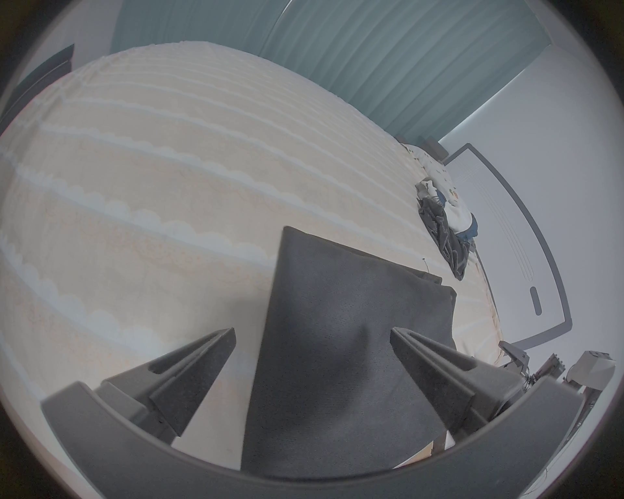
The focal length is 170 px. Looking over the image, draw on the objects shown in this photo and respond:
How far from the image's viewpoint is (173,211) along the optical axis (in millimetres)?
106

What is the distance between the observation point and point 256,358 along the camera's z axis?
3.83 inches

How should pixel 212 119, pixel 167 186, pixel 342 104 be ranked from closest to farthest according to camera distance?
pixel 167 186, pixel 212 119, pixel 342 104

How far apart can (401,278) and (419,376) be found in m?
0.149

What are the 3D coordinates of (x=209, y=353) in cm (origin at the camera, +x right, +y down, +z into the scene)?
(-4.7, 4.7, 6.3)

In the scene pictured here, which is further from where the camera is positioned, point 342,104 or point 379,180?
point 342,104

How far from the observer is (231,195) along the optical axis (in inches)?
5.52

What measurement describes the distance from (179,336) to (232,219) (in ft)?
0.312

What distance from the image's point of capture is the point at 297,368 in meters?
0.108

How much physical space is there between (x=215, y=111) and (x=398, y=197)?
411mm

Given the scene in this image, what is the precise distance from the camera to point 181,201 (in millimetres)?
112

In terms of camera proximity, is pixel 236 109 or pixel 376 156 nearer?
pixel 236 109

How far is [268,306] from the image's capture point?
11.7 cm

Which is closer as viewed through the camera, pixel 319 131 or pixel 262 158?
pixel 262 158

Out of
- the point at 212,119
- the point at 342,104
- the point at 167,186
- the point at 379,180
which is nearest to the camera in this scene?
the point at 167,186

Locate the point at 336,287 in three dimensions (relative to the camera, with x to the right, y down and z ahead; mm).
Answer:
(22, 33, 145)

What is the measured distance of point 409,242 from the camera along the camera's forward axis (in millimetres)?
292

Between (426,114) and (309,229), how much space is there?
1865 mm

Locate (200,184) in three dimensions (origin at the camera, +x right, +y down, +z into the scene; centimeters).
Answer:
(-9.9, -5.7, 12.7)

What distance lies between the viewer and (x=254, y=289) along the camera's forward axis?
0.117 meters

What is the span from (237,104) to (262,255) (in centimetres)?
27.7

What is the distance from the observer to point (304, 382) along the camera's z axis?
0.345 feet

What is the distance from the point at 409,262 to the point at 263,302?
246 mm
